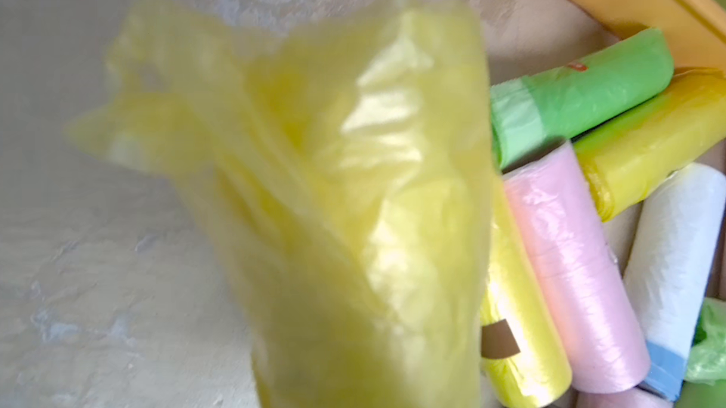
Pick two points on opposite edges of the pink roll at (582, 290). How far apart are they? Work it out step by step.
Real span ≈ 13.2 cm
Endpoints: (537, 158), (618, 391)
Span in pixels = √((618 − 537)² + (391 − 158)²) = 247 px
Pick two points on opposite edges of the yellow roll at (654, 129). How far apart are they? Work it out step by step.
Real span ≈ 4.3 cm
Endpoints: (639, 106), (680, 168)
Span in pixels = √((680 − 639)² + (168 − 106)²) = 74 px
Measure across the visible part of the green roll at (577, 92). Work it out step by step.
Real span ≈ 3.7 cm
Endpoints: (565, 66), (593, 127)
Span in pixels = √((593 − 565)² + (127 − 66)²) = 67 px
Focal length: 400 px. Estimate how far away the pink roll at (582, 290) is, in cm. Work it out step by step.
Depth = focal length × real span ÷ span in pixels = 400 × 13.2 ÷ 247 = 21.4 cm
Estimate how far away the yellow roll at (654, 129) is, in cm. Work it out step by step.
Depth = focal length × real span ÷ span in pixels = 400 × 4.3 ÷ 74 = 23.2 cm
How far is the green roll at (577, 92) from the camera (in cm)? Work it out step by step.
Depth = focal length × real span ÷ span in pixels = 400 × 3.7 ÷ 67 = 22.1 cm
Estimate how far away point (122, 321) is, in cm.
17.6
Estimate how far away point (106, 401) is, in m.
0.173
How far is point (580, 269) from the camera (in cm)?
21.6
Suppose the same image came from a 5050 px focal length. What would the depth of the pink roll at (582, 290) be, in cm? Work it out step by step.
Depth = focal length × real span ÷ span in pixels = 5050 × 13.2 ÷ 247 = 269.9 cm
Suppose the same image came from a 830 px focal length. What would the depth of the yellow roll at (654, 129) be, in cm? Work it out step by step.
Depth = focal length × real span ÷ span in pixels = 830 × 4.3 ÷ 74 = 48.2 cm
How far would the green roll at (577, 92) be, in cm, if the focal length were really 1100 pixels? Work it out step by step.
Depth = focal length × real span ÷ span in pixels = 1100 × 3.7 ÷ 67 = 60.7 cm
